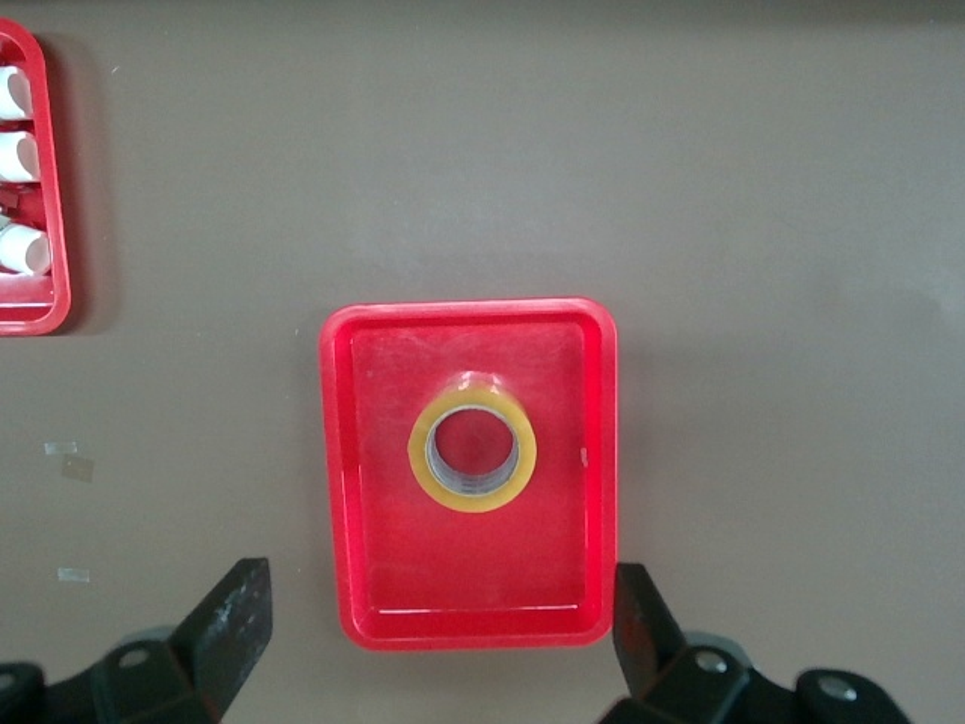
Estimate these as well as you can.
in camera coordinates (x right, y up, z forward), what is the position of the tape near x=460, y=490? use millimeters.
(-23, -114, 526)

